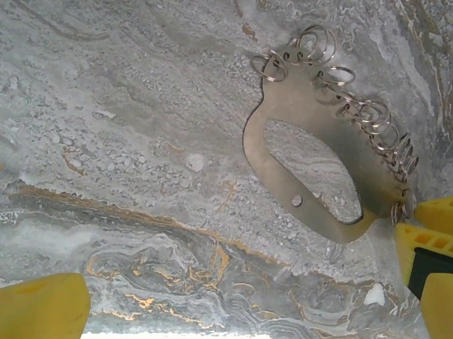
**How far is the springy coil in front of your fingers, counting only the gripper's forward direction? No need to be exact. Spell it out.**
Seven inches

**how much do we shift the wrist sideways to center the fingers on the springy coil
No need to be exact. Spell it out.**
Four inches to the right

